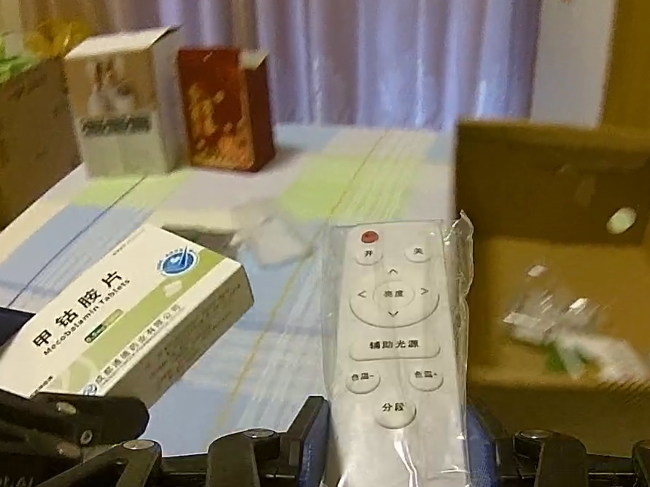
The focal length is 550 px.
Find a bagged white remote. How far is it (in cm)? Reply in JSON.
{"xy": [398, 480], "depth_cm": 12.6}
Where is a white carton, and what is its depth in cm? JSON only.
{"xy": [131, 326], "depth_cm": 20.0}
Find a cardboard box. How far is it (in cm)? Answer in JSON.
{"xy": [123, 79], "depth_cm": 60.1}
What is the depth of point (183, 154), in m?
0.714
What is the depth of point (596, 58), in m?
0.783
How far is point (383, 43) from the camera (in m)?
1.538
